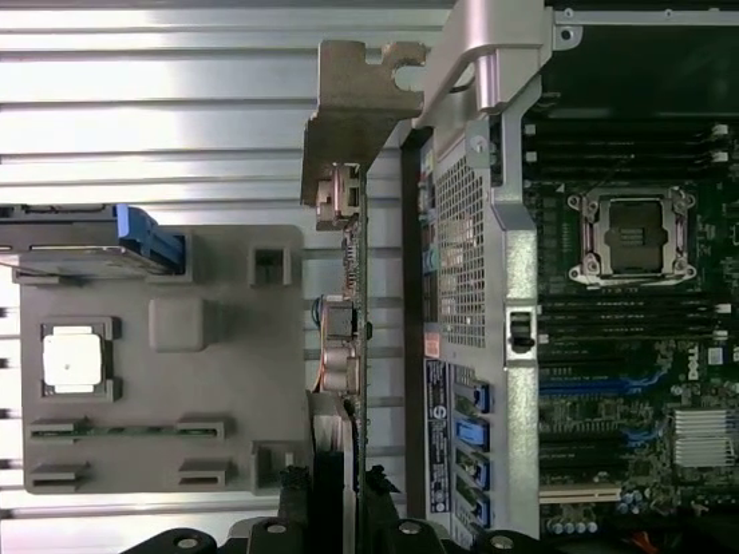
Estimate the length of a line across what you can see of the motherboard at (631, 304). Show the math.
Actual size ~ 30.8 cm
Endpoints: (631, 122), (631, 518)
Size in the image = 518 - 122 = 396 px
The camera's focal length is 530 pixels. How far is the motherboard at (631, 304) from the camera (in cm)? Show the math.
Depth = focal length * actual size / size in the image = 530 * 30.8 / 396 = 41.2 cm
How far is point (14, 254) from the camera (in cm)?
26.8
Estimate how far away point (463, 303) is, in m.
0.31
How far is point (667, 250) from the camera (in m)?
0.40
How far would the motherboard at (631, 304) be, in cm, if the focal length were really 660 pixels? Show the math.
Depth = focal length * actual size / size in the image = 660 * 30.8 / 396 = 51.3 cm
